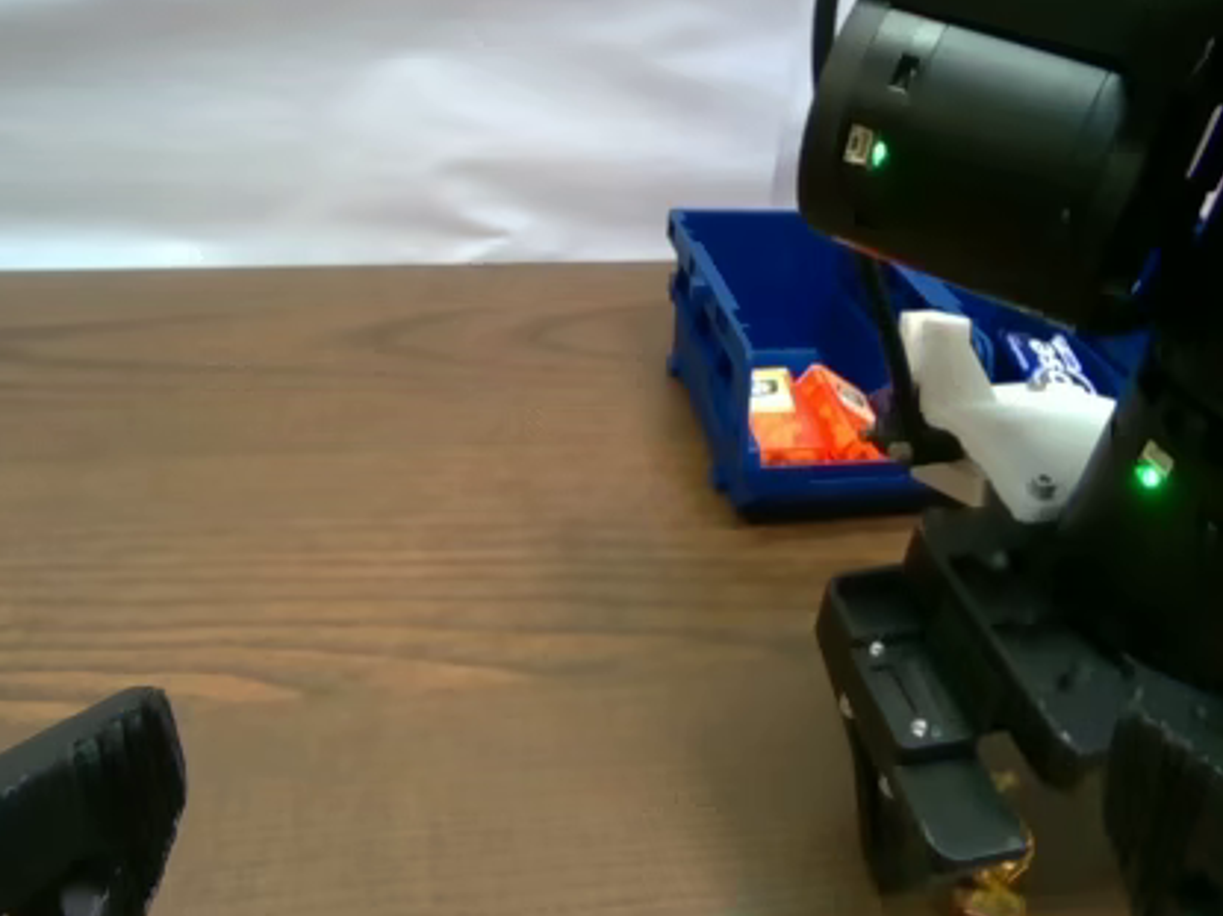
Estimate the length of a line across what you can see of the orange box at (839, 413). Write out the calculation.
Actual size ≈ 5.2 cm
Edge pixels: (811, 366), (870, 462)
Size in the image = √((870 − 811)² + (462 − 366)²) = 113 px
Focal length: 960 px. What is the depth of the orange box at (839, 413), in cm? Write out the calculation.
Distance = focal length × actual size ÷ size in the image = 960 × 5.2 ÷ 113 = 44.2 cm
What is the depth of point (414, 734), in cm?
30.4
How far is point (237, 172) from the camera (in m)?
0.563
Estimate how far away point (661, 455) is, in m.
0.443
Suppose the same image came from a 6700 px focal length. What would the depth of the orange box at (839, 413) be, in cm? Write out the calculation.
Distance = focal length × actual size ÷ size in the image = 6700 × 5.2 ÷ 113 = 308.3 cm
